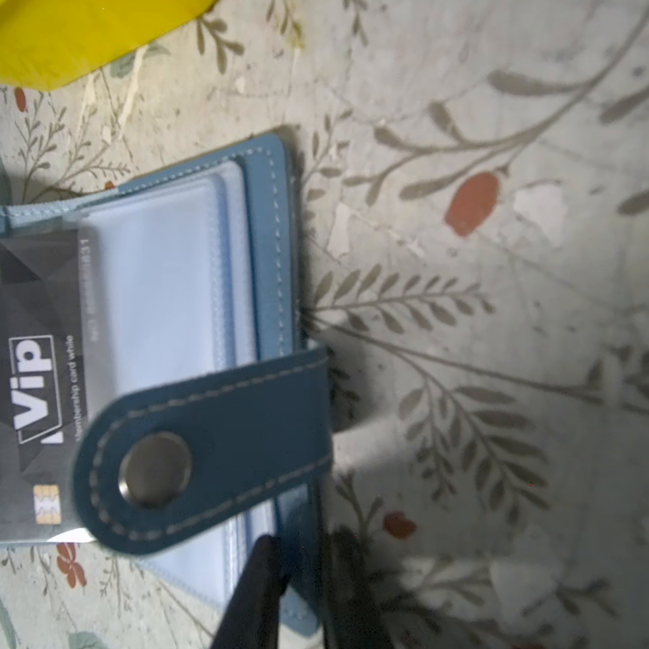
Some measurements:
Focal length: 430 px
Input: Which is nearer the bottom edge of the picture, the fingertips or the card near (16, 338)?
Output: The fingertips.
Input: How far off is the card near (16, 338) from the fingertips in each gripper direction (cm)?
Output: Left 8.1 centimetres, up 2.9 centimetres, forward 4.1 centimetres.
